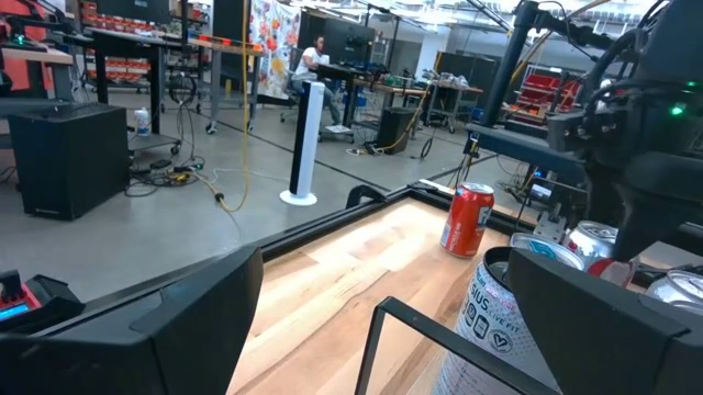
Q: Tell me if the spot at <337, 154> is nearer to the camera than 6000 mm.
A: Yes.
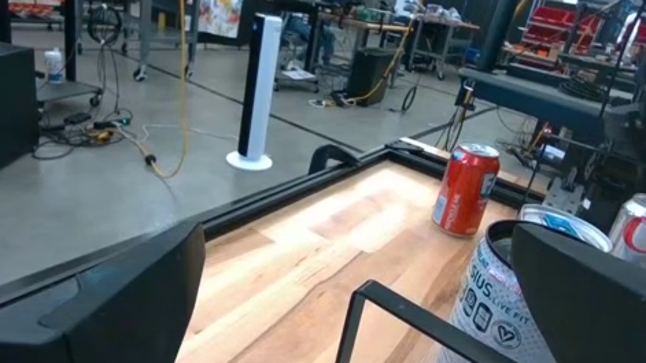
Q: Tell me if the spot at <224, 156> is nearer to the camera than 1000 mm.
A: No.
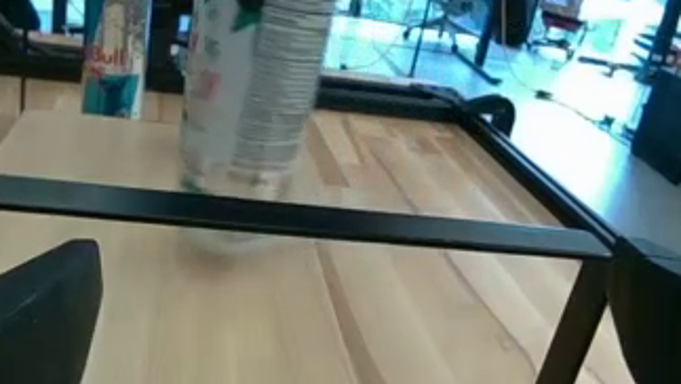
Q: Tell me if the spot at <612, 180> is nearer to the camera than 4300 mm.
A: Yes.
